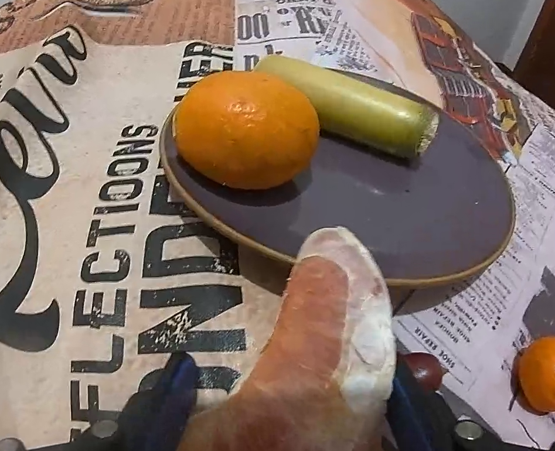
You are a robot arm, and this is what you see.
Q1. camera distance: the mandarin @ (247, 130) less than the dark purple plate @ (405, 218)? Yes or no?
A1. Yes.

Q2. What's the 3D distance the pale pink pomelo segment @ (306, 388) to the mandarin @ (247, 130)? Use mm. Number only.
A2. 97

Q3. What's the distance to the pale pink pomelo segment @ (306, 388) from the camera position? Use mm. Number only.
A3. 92

Q4. How far does point (357, 368) lie from the point of view of this shot? Use mm. Number only.
A4. 92

Q5. Tell me the distance from the viewpoint to point (133, 425). Use mm. Number only.
A5. 73

Q6. What depth does the camera see point (377, 450) at? Use mm. Number only.
A6. 106

Q7. Give me the range from the camera to point (12, 289). Use mm. Number only.
A7. 128

Q8. What is the distance between the camera and point (315, 334)? Use mm. Number only.
A8. 101

